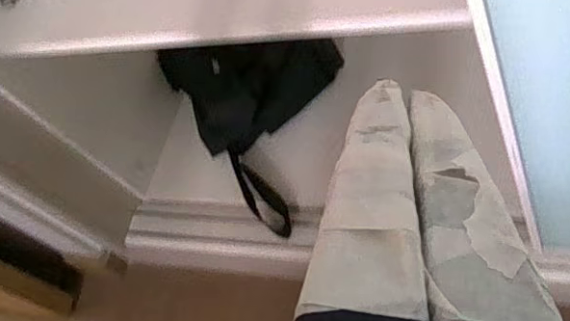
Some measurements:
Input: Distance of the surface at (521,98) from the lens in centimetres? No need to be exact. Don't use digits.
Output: fifty-seven centimetres
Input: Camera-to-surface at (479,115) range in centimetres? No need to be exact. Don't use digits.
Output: one hundred three centimetres
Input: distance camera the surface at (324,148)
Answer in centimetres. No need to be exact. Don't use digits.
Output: one hundred thirteen centimetres
